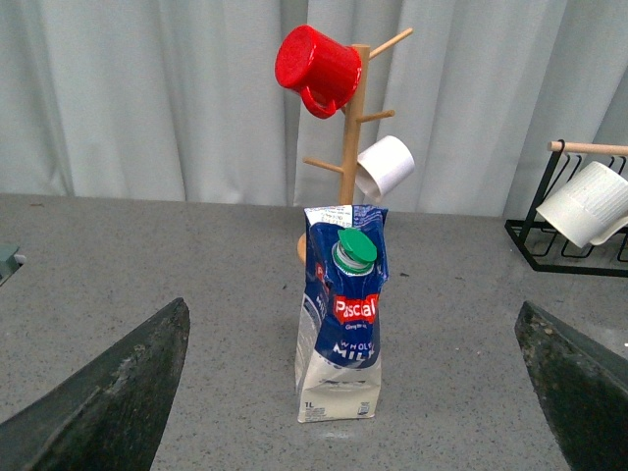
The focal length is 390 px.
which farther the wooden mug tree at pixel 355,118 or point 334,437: the wooden mug tree at pixel 355,118
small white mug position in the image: 385,167
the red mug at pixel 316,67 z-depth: 396mm
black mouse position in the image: black mouse not found
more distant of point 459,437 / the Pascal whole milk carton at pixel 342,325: point 459,437
